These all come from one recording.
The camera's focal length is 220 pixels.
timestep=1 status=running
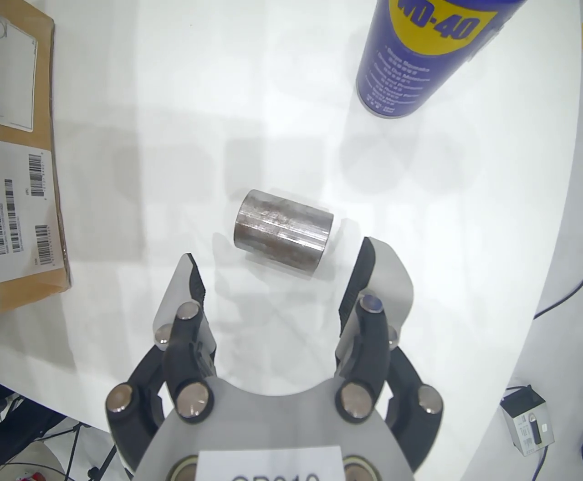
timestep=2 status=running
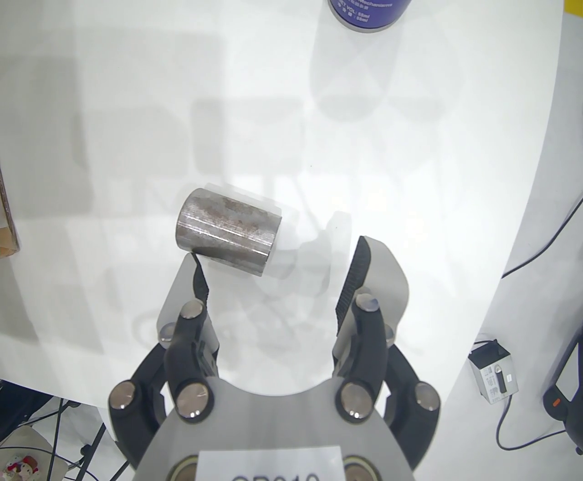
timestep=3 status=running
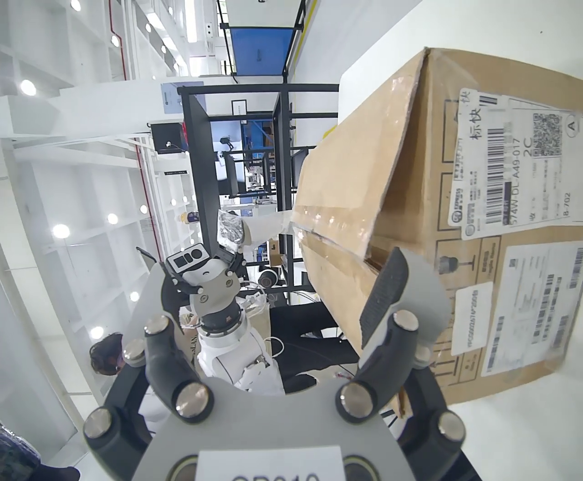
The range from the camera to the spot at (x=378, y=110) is 14.7 cm.
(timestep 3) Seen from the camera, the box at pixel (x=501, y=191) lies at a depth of 12.7 cm.
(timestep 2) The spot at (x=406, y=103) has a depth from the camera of 11.9 cm.
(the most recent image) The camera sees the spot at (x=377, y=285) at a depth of 9.2 cm.
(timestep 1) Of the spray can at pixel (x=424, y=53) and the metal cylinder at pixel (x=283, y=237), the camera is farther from the metal cylinder.
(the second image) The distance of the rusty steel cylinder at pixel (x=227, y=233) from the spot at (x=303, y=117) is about 7.9 cm.
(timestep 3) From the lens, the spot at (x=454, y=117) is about 11.5 cm away.
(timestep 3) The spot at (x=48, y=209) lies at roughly 280.2 cm from the camera.
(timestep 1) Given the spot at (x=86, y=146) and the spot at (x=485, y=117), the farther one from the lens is the spot at (x=86, y=146).
